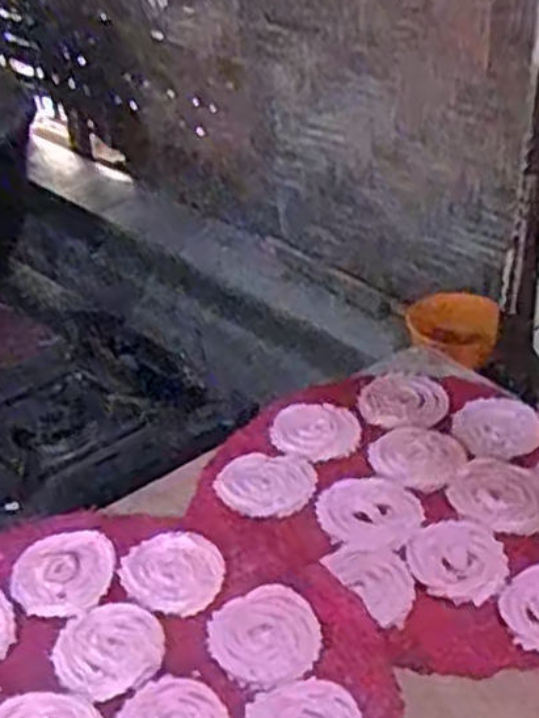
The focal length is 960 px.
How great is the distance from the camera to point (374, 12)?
1082 mm

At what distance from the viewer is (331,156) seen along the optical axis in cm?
121.3

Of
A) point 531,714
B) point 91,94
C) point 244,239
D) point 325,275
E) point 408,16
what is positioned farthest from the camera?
point 91,94

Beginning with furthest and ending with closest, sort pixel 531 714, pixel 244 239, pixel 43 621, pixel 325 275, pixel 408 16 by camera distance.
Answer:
pixel 244 239, pixel 325 275, pixel 408 16, pixel 43 621, pixel 531 714

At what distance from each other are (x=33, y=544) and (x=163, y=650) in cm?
13.9

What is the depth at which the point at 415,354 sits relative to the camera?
93.2cm

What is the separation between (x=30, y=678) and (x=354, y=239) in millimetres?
764

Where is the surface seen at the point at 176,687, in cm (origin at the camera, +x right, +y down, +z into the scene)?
(-6.0, 21.0, 60.4)

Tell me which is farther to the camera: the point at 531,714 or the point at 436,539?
the point at 436,539

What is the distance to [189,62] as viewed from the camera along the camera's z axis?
1.412m

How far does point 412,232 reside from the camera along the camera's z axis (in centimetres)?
117.1

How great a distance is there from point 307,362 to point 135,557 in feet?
1.823

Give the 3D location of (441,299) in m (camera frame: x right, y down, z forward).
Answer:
(0.199, -0.068, 1.116)

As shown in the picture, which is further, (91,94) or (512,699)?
(91,94)

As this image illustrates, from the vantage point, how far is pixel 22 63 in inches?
63.26

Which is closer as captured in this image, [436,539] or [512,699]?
[512,699]

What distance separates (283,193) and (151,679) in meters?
0.806

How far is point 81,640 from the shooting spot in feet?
2.077

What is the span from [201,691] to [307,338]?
2.191ft

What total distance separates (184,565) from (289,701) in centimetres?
13.8

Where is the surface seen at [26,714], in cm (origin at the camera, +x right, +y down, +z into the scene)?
(-15.0, 22.0, 58.8)

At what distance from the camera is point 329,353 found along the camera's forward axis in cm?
119.8

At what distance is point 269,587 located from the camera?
26.22 inches
